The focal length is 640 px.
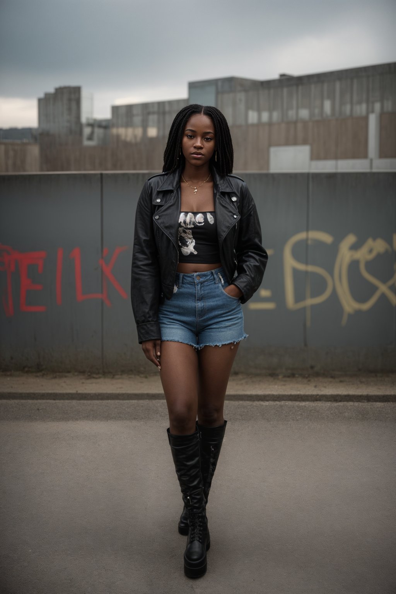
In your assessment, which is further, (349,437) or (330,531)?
(349,437)

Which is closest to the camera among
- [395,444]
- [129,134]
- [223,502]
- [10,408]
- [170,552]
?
[170,552]

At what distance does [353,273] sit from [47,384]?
3451mm

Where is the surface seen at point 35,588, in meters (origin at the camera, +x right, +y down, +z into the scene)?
(-0.70, 1.26, 2.76)

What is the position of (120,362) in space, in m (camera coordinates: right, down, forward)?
(-0.85, 0.72, 7.00)

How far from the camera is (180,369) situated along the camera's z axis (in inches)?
117

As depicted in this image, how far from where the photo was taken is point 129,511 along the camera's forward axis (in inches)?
141

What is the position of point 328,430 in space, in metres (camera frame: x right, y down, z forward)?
(1.05, 1.08, 5.15)

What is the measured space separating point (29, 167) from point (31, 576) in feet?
138

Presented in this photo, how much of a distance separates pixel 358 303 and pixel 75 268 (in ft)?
10.2

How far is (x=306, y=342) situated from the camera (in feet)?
22.8

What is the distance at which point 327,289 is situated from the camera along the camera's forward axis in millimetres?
6898

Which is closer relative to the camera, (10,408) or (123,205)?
(10,408)

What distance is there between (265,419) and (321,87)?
102 ft

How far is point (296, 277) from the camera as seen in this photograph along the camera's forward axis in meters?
6.89

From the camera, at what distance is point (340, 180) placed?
690 cm

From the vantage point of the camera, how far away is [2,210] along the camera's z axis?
7.06 meters

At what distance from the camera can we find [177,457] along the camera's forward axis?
3031mm

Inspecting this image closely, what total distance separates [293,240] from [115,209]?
1958mm

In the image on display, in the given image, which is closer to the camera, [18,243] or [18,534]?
[18,534]

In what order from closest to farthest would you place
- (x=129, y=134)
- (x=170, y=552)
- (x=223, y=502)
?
(x=170, y=552)
(x=223, y=502)
(x=129, y=134)

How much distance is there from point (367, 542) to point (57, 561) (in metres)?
1.53

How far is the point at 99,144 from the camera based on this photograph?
137 feet
